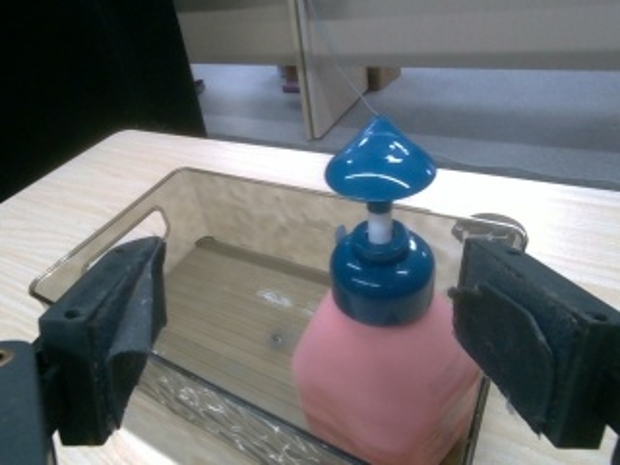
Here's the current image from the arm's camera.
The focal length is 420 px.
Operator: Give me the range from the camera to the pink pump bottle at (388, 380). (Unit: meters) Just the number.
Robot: 0.154
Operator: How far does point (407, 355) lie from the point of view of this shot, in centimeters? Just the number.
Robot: 15.3
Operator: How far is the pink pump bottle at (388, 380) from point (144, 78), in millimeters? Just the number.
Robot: 1476
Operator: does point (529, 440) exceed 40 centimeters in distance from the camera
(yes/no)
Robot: no
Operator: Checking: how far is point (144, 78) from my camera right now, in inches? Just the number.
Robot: 54.2
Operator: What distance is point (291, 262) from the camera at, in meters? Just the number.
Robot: 0.354
